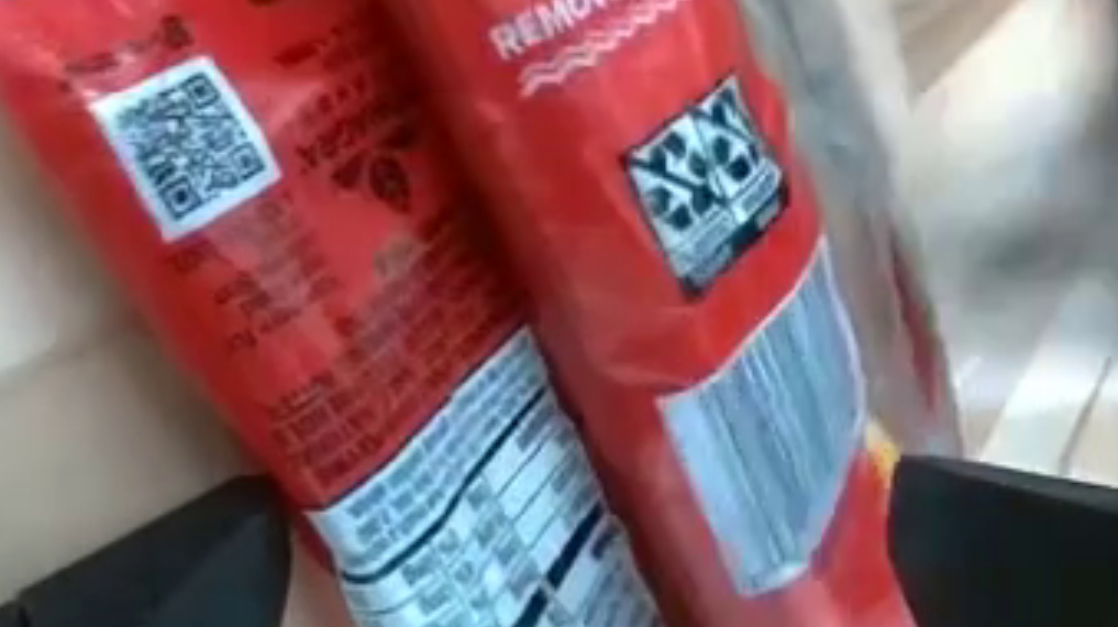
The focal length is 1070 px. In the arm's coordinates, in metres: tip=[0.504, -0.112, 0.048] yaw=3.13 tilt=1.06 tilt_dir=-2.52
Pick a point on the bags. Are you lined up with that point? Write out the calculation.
Bags: pixel (545, 285)
Spot straight below the gripper: (586, 512)
Error right in the picture ≈ -0.012 m
Error up in the picture ≈ 0.021 m
Picture right, in the arm's axes = (cos(yaw), sin(yaw)) = (cos(3.13), sin(3.13)) = (-1.000, 0.012)
Picture up, in the arm's axes = (-sin(yaw), cos(yaw)) = (-0.012, -1.000)
Move = error right × picture right + error up × picture up = -0.012 × (-1.000, 0.012) + 0.021 × (-0.012, -1.000) = (0.012, -0.021) m
Goal = tip + move = (0.504, -0.112) + (0.012, -0.021) = (0.516, -0.133) m
Length of the move = √(0.012² + (-0.021)²) = 0.024 m
Lined up (within 0.02 m)? 0.024 ≥ 0.02, so no
